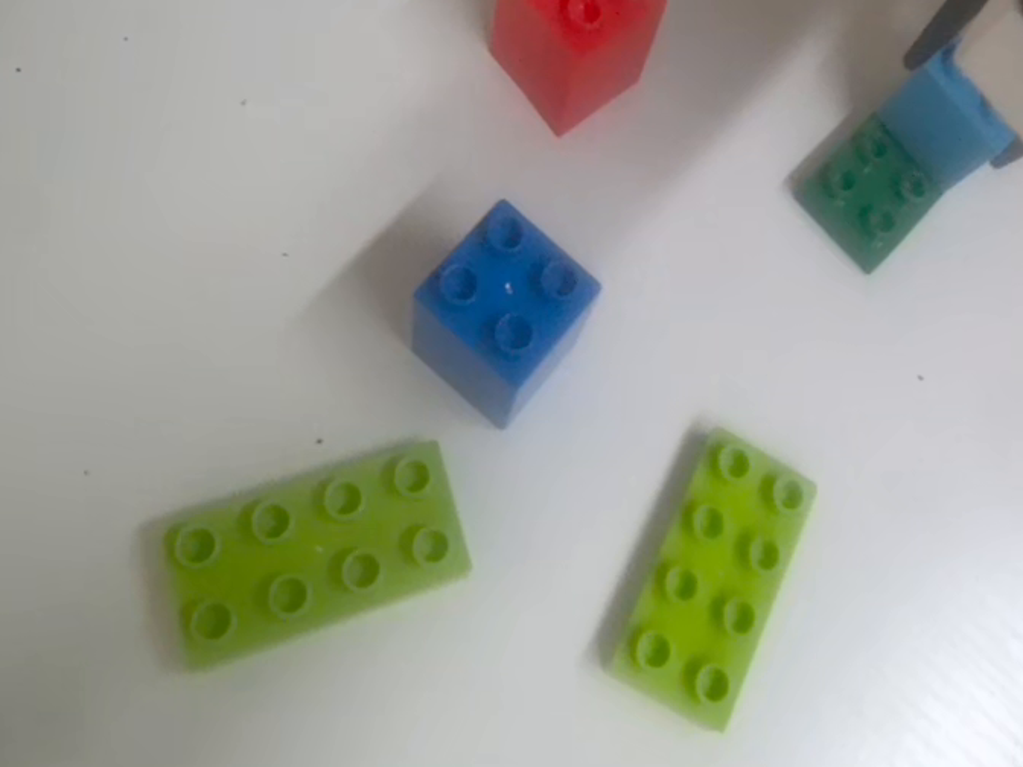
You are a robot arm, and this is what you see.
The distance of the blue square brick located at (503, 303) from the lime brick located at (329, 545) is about sixty-five millimetres.
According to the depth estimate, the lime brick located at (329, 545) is two hundred thirty-one millimetres from the camera.
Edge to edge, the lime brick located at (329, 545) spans thirty-two millimetres.
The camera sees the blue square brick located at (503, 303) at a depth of two hundred thirty-three millimetres.
